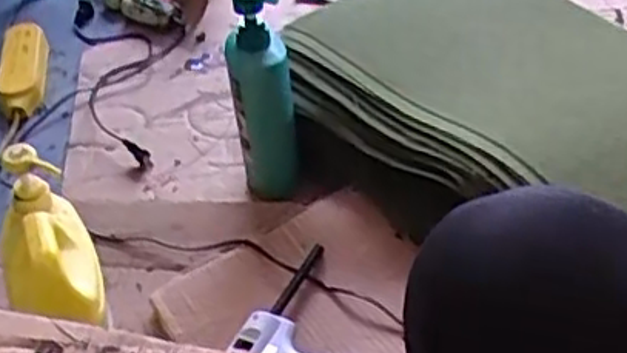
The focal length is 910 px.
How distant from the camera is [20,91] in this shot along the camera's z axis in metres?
1.215

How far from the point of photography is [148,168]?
44.01 inches

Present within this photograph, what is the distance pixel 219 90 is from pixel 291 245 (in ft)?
1.002

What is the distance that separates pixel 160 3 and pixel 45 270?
0.715 m

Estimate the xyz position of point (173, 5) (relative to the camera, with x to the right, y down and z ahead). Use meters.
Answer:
(-0.203, -0.248, 1.326)

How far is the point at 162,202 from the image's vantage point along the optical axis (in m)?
1.042

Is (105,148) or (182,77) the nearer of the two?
(105,148)

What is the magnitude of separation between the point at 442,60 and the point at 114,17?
0.607 meters

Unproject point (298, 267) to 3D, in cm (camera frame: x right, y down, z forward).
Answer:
(-1.6, 9.5, 96.2)

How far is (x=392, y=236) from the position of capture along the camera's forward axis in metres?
0.988

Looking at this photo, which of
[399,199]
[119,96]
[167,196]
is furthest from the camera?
[119,96]

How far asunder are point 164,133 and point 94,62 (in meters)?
0.196

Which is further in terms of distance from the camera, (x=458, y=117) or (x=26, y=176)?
(x=458, y=117)

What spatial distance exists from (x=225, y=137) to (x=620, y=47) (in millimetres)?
483

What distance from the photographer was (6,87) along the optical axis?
4.020 feet

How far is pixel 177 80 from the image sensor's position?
1.277m

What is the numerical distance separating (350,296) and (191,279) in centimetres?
16.8

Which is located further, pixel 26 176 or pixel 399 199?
pixel 399 199

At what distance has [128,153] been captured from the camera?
3.720 feet

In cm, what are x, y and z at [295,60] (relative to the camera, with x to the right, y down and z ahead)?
(-2.1, -13.4, 105.9)

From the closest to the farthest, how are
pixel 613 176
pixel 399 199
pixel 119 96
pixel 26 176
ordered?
pixel 26 176 → pixel 613 176 → pixel 399 199 → pixel 119 96

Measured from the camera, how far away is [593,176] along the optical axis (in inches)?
33.66

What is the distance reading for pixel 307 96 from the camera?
3.392 feet
